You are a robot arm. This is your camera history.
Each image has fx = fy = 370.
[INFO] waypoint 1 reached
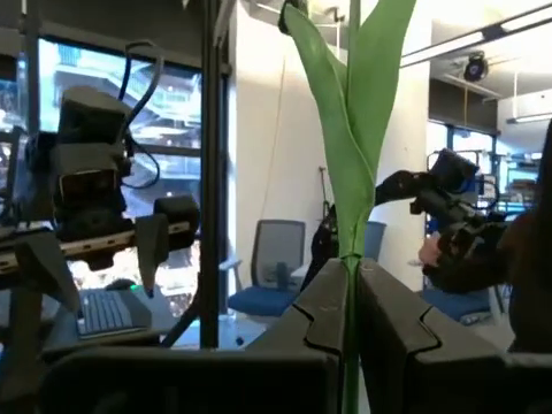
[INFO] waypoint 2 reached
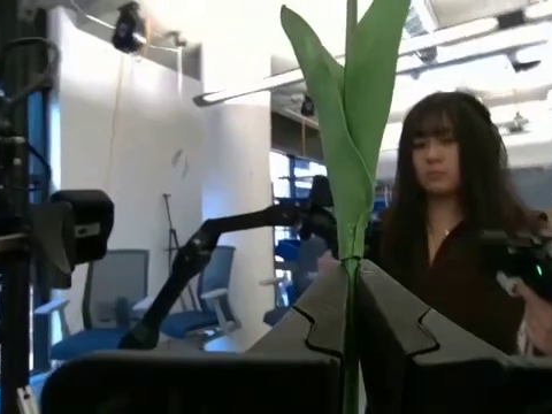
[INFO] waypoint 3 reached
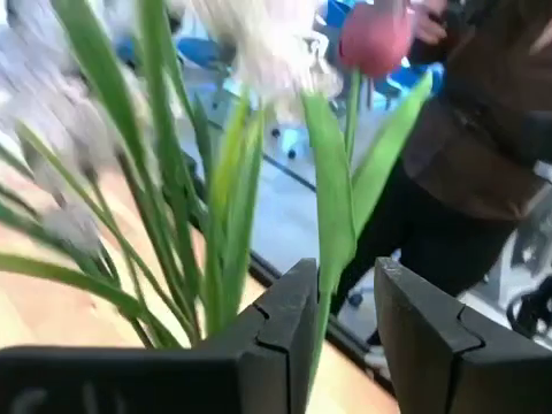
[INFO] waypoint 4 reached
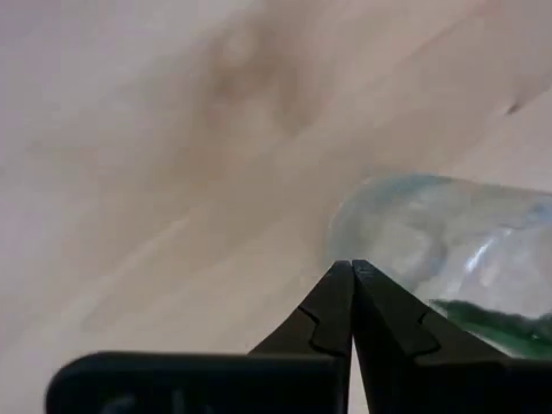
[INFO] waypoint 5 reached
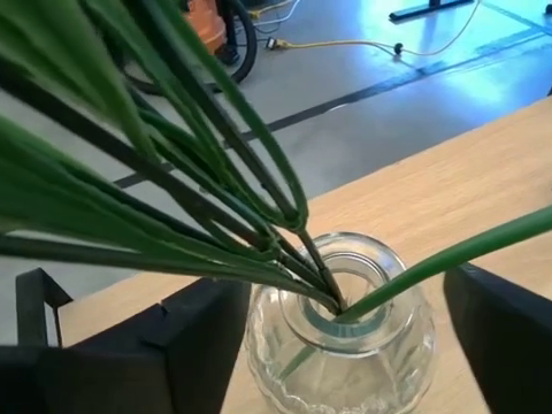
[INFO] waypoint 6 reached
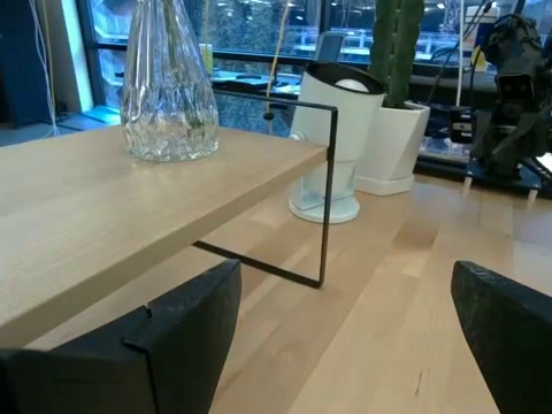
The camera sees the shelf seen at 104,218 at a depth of 0.6 ft.
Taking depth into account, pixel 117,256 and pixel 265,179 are 0.4 ft apart.
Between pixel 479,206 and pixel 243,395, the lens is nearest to pixel 243,395.
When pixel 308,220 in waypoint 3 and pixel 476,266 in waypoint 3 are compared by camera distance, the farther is pixel 308,220 in waypoint 3.
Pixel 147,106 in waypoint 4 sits 0.4 ft from the camera.
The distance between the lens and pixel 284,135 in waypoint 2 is 15.8 ft.
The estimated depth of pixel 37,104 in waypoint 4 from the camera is 0.4 ft.
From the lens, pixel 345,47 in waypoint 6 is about 10.4 ft away.
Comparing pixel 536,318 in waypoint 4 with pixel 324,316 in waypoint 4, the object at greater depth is pixel 536,318 in waypoint 4.
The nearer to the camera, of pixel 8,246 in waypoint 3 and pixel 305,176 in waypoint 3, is pixel 8,246 in waypoint 3.
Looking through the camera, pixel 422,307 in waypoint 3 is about 0.2 ft away.
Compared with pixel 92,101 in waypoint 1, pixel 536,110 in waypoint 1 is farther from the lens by 13.8 ft.
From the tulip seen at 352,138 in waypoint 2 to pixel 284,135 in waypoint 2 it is 15.7 ft.
